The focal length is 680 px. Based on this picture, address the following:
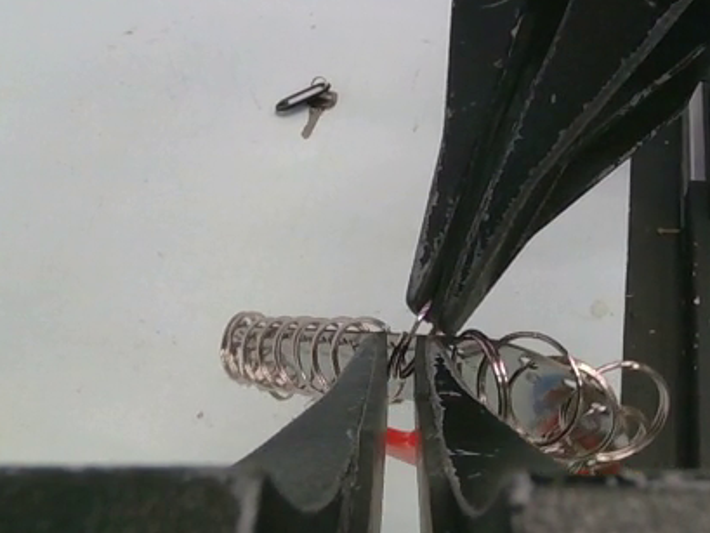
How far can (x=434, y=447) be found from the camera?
0.289 ft

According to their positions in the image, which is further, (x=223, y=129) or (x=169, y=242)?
(x=223, y=129)

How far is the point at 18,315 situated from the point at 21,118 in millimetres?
211

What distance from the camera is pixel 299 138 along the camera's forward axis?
543 millimetres

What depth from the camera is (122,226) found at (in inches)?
20.45

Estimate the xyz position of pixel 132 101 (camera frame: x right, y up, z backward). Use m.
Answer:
(-0.191, 0.143, -0.602)

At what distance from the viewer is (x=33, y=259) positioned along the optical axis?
0.515 meters

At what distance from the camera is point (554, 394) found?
151mm

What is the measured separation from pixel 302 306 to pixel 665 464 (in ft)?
0.788

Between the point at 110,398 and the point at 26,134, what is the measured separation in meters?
0.282

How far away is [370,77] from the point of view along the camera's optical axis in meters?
0.571

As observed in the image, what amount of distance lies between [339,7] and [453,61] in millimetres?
552

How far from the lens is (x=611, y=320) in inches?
16.22

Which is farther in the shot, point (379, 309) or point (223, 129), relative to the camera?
point (223, 129)

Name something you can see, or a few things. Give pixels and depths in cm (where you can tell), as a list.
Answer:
- red strap (398, 441)
- silver keyring (419, 323)
- small key (306, 101): 56.1 cm

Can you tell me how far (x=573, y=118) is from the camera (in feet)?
0.373

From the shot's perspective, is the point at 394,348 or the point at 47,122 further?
the point at 47,122

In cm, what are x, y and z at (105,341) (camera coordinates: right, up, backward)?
(-16.5, -5.0, -46.4)
